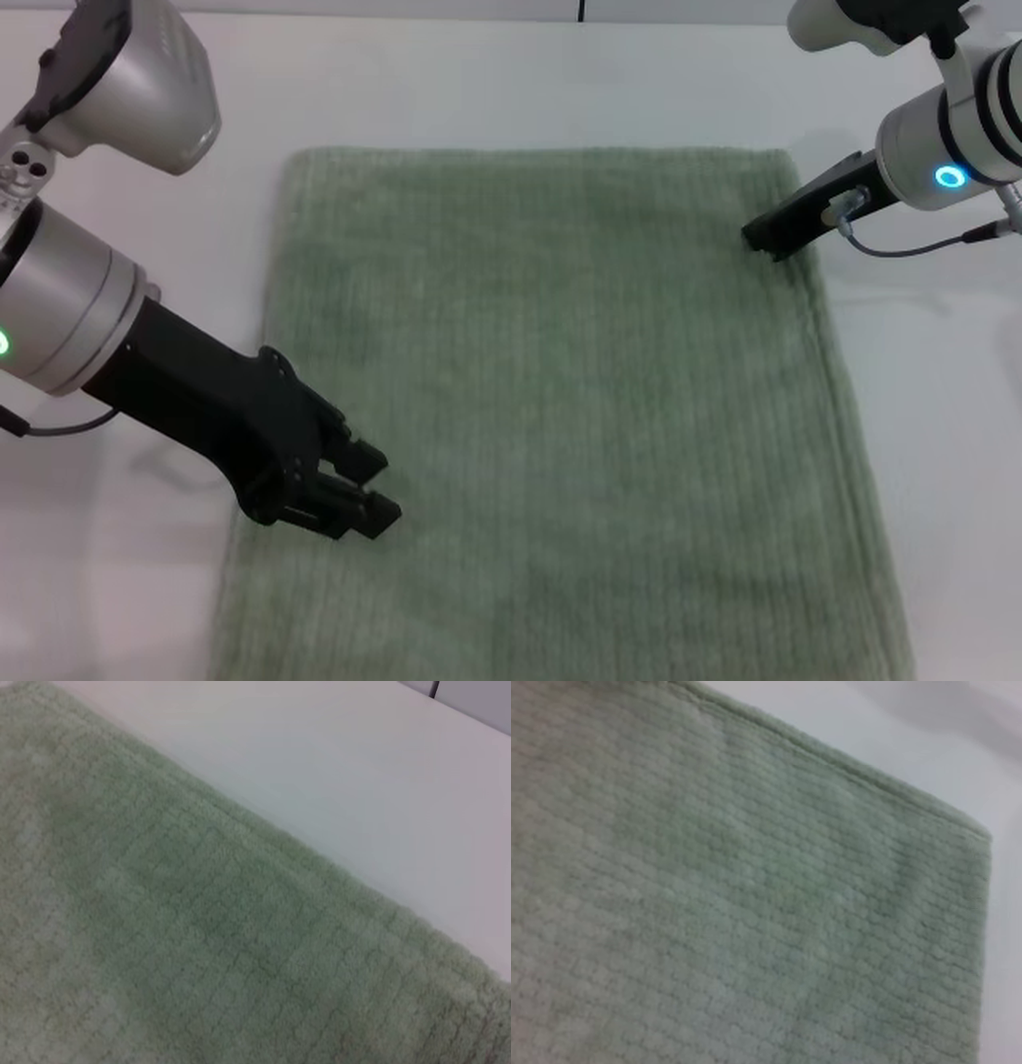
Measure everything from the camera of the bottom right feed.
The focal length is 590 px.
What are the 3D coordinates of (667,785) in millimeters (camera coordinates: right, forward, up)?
(-57, 344, 50)

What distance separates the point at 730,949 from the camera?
0.30m

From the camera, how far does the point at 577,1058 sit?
0.25 metres

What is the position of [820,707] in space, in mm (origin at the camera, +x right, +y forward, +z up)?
(40, 445, 124)

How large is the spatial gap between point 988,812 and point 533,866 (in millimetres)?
321

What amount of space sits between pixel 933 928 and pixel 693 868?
5.77 inches

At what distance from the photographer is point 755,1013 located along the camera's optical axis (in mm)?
288

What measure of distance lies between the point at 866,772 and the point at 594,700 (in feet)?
0.59

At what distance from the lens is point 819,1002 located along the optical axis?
0.30m

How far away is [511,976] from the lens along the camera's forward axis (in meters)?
0.26

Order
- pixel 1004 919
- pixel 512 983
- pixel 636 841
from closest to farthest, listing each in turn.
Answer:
pixel 512 983 → pixel 636 841 → pixel 1004 919

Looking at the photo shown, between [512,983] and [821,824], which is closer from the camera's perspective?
[512,983]

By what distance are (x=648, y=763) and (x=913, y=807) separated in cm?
17.7

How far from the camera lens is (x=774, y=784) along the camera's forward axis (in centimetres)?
37.2

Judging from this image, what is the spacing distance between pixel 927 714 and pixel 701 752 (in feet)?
0.71

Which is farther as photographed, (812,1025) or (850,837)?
(850,837)

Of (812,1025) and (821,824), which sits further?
(821,824)

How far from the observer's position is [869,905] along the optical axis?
0.34m

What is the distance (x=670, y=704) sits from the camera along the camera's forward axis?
1.250 ft

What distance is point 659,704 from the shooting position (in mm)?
377

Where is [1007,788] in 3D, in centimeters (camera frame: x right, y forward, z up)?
(18.9, 47.1, 6.6)

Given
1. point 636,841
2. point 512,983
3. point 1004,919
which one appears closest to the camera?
point 512,983

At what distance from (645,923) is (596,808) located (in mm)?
73
